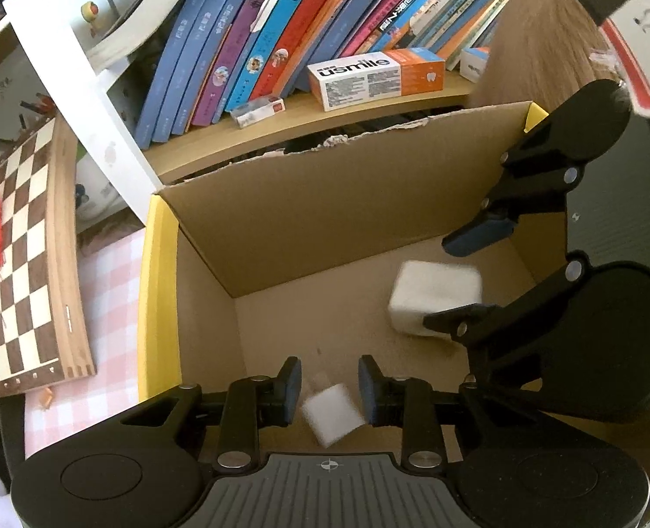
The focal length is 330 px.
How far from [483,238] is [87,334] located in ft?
1.121

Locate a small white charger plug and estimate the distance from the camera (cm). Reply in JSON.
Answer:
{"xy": [332, 413], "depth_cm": 16.8}

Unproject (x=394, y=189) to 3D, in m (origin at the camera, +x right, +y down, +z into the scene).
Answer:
(0.043, -0.047, 0.195)

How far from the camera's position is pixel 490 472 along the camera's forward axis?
4.9 cm

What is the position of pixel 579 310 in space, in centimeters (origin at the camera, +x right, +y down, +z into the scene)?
(7.6, 1.3, 7.5)

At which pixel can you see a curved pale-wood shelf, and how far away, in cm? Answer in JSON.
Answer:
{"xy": [295, 115], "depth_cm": 32.0}

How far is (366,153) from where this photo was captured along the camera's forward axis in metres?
0.171

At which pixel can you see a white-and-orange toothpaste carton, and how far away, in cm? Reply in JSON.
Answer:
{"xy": [376, 78], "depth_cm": 29.8}

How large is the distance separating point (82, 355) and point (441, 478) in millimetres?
292

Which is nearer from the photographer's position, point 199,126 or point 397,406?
point 397,406

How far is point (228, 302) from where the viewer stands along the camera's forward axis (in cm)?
23.1

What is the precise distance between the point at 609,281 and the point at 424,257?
0.579 ft

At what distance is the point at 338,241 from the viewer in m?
0.224

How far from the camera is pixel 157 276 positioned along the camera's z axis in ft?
0.431

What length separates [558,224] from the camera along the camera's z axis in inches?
6.85

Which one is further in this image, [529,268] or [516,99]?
[529,268]

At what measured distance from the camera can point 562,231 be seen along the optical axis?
17.1cm

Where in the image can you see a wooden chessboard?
(22, 246)

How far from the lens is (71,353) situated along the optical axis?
0.671 ft

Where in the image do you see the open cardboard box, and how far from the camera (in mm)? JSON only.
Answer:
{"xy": [287, 219], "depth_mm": 195}

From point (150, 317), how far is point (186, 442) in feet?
0.206

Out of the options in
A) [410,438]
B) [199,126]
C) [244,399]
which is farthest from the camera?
[199,126]
